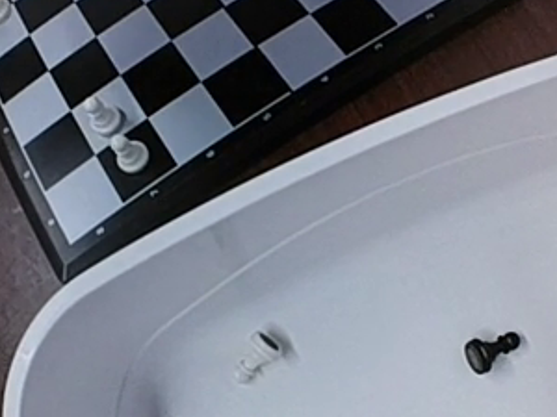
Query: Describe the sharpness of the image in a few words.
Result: Slightly blurry and low resolution.
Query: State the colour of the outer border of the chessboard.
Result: The border of the chessboard is black.
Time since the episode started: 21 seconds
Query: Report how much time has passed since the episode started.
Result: 21 seconds
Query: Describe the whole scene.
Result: A chessboard with black and light squares sits at the upper left on a dark brown surface, with a few white pieces on it. Beside it is a large pale container with rounded sides, holding one white and one black chess piece lying on their sides.
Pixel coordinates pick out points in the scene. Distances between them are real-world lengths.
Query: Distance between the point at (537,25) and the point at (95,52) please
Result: ~0.234m
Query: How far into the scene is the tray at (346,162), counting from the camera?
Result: Looks like 0.216m.
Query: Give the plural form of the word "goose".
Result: Geese
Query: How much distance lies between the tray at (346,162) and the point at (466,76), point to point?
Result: It's about 0.124m.
